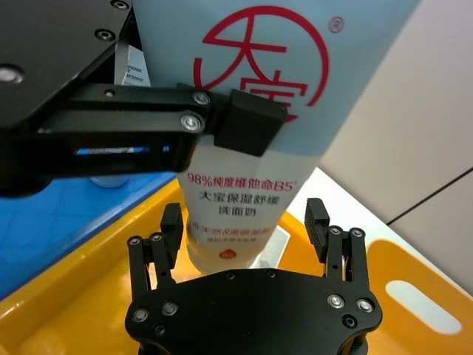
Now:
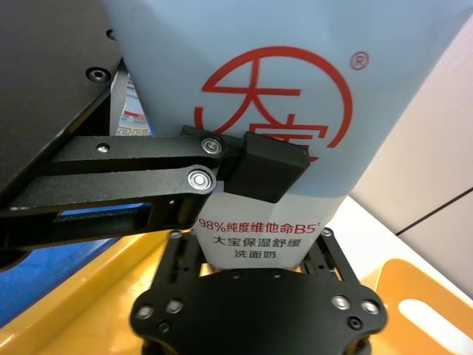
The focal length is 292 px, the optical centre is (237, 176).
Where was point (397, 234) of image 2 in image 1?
[387, 223]
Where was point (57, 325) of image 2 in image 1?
[57, 302]
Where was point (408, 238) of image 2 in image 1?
[398, 227]
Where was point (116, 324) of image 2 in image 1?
[115, 304]
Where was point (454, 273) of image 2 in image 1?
[442, 260]
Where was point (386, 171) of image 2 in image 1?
[377, 161]
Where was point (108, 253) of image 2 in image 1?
[107, 232]
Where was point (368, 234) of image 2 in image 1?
[360, 223]
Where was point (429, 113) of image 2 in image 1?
[418, 103]
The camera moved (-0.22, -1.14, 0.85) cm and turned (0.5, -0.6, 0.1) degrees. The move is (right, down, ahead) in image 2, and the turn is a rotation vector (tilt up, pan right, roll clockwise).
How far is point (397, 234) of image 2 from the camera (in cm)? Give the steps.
Match in image 1: (387, 223)
Lens distortion: small
With the camera's turn undone = (387, 223) rotated by (-0.5, 0.6, -0.1) degrees = (391, 226)
Disparity in y = 226 − 234 = -8 px, too small to triangulate
Depth ≈ 44.2 cm
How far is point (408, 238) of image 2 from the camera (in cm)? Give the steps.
Match in image 1: (398, 227)
Lens distortion: small
With the camera's turn undone = (398, 227) rotated by (-0.5, 0.6, -0.1) degrees = (402, 230)
Disparity in y = 230 − 238 = -8 px, too small to triangulate
Depth ≈ 43.3 cm
